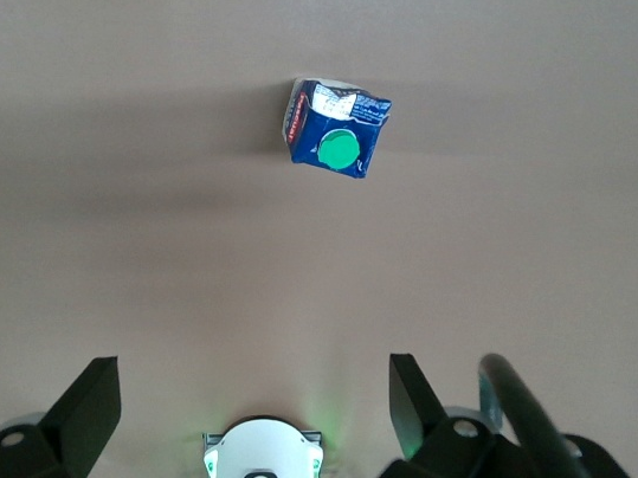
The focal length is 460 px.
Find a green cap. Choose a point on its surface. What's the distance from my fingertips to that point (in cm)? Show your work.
Where the fingertips would meet: pixel (254, 362), depth ≈ 16.4 cm
Green cap: pixel (337, 147), depth ≈ 37.1 cm
Forward = object depth - fingertip depth = 37.1 - 16.4 = 20.7 cm
Right of the fingertips ≈ 5.4 cm
Down from the fingertips ≈ -9.9 cm
Straight-line distance = sqrt(forward^2 + right^2 + down^2) = sqrt(20.7^2 + 5.4^2 + (-9.9)^2) = 23.6 cm
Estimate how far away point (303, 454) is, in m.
0.691
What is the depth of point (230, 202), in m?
0.597
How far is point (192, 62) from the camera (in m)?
0.539
